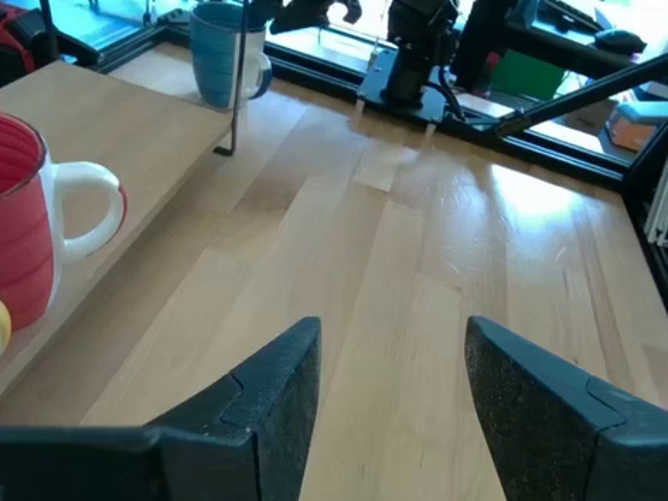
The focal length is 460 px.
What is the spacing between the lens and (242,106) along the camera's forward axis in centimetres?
58.8

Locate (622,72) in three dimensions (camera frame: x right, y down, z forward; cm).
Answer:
(37.3, -23.0, 57.6)

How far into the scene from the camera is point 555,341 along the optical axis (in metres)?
0.419

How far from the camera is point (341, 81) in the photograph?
0.684 m

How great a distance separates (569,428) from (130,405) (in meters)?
0.296

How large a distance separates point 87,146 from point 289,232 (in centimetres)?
19.2

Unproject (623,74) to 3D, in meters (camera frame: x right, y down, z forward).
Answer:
(0.374, -0.228, 0.575)

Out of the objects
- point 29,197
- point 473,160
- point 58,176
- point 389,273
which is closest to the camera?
point 29,197

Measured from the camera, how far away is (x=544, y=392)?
2.73 inches

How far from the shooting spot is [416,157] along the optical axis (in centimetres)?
60.6

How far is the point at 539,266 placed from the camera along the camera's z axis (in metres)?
0.496

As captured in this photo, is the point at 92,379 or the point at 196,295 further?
the point at 196,295

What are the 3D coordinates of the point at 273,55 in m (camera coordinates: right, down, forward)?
(-0.091, -0.298, 0.706)

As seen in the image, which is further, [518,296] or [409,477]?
[518,296]

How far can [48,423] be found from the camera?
0.279 meters

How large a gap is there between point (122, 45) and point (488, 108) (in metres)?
0.557

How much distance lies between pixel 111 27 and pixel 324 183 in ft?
8.684

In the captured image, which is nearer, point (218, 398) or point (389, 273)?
point (218, 398)

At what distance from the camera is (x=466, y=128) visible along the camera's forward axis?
66.2cm

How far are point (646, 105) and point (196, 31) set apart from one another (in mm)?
1876

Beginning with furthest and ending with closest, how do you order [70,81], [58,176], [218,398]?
[70,81], [58,176], [218,398]

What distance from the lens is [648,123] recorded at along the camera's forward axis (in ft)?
5.456

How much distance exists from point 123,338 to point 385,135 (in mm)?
436
